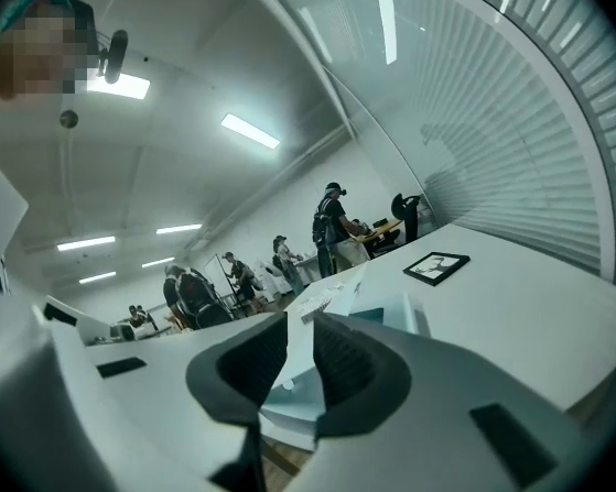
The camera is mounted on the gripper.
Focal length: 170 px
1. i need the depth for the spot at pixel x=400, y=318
around 1 ft
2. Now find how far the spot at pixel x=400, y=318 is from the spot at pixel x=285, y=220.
around 13 ft
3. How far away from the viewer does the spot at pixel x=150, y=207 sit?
around 10 ft
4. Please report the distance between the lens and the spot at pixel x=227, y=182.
around 12 ft
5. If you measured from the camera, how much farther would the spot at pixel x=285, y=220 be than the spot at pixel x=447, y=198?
around 11 ft
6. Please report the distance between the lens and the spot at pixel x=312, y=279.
around 14 ft
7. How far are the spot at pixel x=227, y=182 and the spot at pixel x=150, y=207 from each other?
around 7 ft
